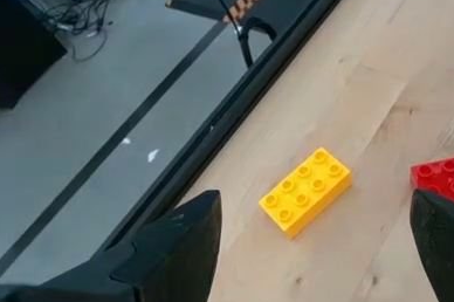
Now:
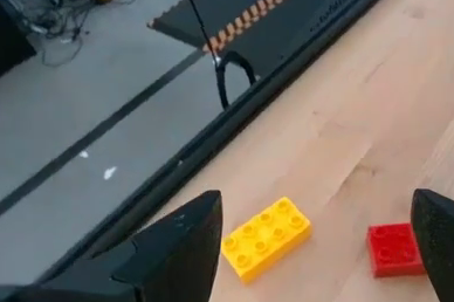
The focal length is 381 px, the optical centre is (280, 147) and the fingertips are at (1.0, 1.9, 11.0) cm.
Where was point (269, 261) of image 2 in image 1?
[311, 214]
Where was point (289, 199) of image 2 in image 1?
[325, 149]
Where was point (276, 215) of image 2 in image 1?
[314, 167]
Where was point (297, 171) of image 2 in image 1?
[330, 121]
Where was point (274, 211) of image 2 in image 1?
[311, 163]
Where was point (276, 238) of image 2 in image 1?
[317, 189]
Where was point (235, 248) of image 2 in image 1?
[277, 204]
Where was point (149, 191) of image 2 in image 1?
[185, 160]
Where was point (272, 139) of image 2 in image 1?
[300, 92]
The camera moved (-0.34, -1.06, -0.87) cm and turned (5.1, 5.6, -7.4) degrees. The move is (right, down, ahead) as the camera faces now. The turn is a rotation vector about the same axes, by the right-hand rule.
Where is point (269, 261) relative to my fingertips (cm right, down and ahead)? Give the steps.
In image 1: (311, 214)
Lens distortion: small
With the camera's turn undone = (311, 214) rotated by (-5.1, -5.6, 7.4) degrees = (263, 250)
Shift in y = 250 - 261 = -11 px
Pixels from centre = 250 - 147 = 103 px
Depth = (focal length · move down - pixels from centre · move ahead) / shift = (381 · (-1.06) - 103 · (-0.87)) / (-11) = (-403.86 - (-89.61)) / (-11) = -314.25 / (-11) = 28.6 cm
Right of the camera = (x - centre x) · depth / focal length = (269 - 280) · 28.6 / 381 = -0.8 cm
Down from the camera = (y - centre y) · depth / focal length = (261 - 147) · 28.6 / 381 = 8.6 cm
From the fingertips = (right, down, depth) - fingertips = (-0.8, 8.6, 28.6) - (1.0, 1.9, 11.0) = (-1.8, 6.7, 17.6) cm
Is that point where the fingertips would close? no
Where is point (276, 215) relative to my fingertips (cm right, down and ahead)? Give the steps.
In image 1: (314, 167)
Lens distortion: small, but the shift is too small to rely on once the turn is undone
Depth by eye ≈ 28.8 cm
Right of the camera = (x - centre x) · depth / focal length = (276 - 280) · 28.8 / 381 = -0.3 cm
Down from the camera = (y - centre y) · depth / focal length = (215 - 147) · 28.8 / 381 = 5.1 cm
From the fingertips = (right, down, depth) - fingertips = (-0.3, 5.1, 28.8) - (1.0, 1.9, 11.0) = (-1.3, 3.2, 17.8) cm
Is that point where the fingertips would close? no
